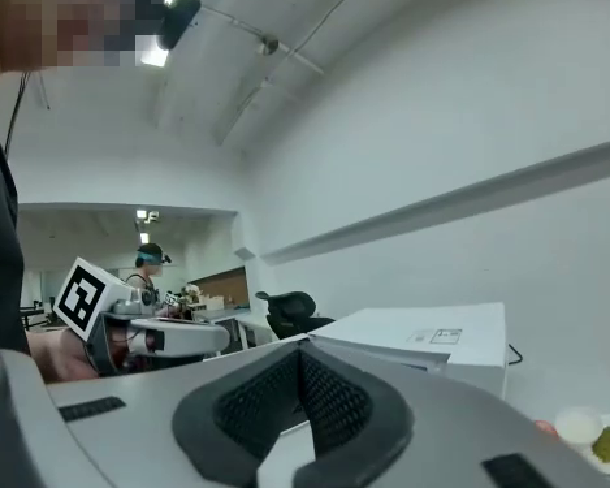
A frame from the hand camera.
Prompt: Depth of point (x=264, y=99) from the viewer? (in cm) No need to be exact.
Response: 195

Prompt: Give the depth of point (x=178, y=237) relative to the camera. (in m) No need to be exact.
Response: 4.53

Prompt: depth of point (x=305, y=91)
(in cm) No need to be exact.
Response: 185

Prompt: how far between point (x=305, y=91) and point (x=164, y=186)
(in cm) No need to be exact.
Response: 194

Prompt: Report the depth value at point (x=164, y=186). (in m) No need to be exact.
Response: 2.02

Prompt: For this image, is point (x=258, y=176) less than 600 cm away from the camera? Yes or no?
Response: Yes

